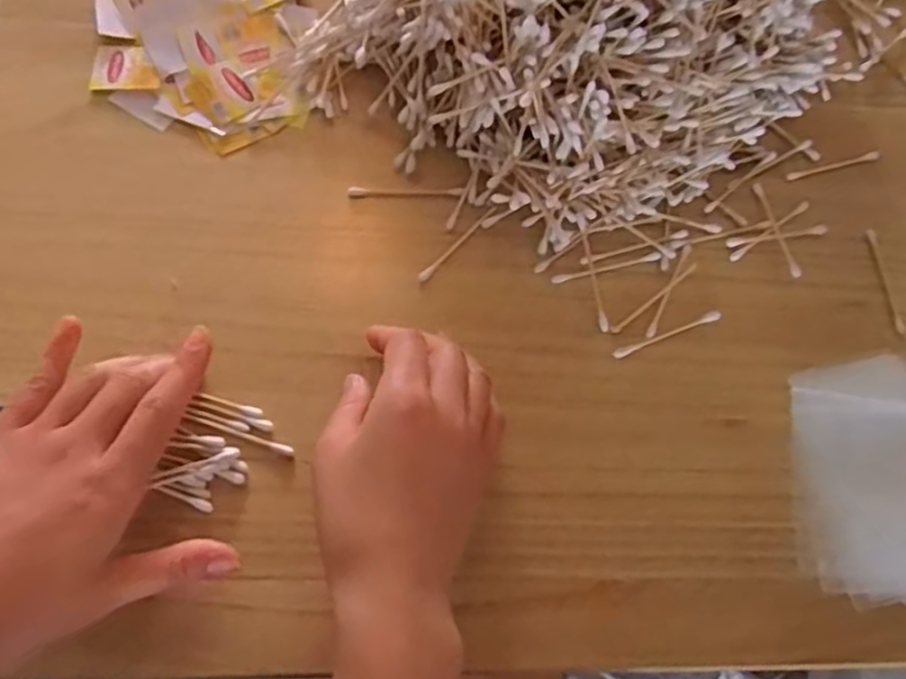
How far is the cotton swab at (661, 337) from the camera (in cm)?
40.6
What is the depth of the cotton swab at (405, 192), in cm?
43.0
